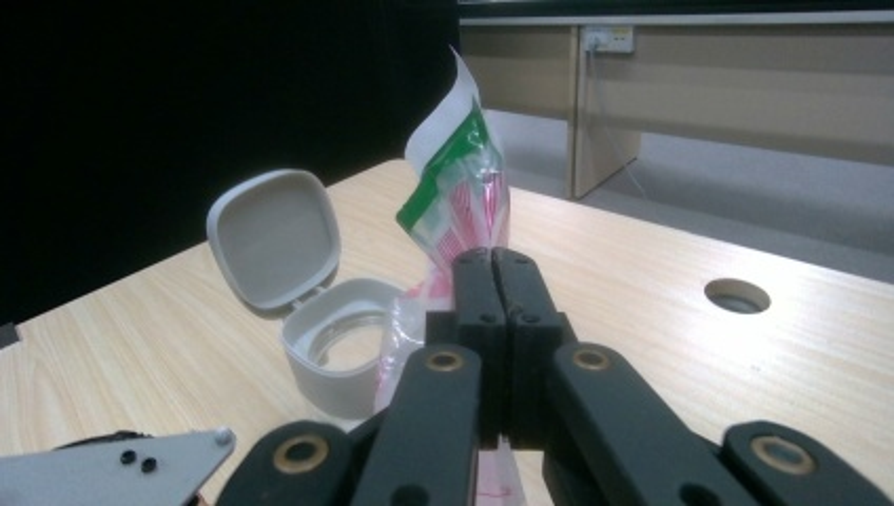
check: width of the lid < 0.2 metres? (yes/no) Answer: Yes.
